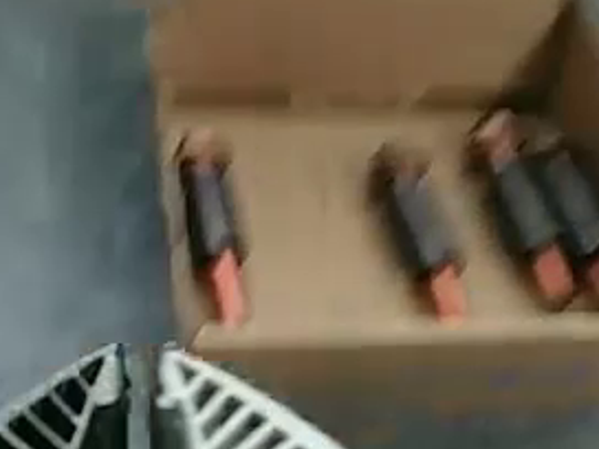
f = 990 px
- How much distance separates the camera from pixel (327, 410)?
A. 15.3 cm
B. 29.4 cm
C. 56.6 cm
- B
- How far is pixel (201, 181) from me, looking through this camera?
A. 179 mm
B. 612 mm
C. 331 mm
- C
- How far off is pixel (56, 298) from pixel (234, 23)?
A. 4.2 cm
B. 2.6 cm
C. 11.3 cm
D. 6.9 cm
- C
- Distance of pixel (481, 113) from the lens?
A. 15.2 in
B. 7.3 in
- A
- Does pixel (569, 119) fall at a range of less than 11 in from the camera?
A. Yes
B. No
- B
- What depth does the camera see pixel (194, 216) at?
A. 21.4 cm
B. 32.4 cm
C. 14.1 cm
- B
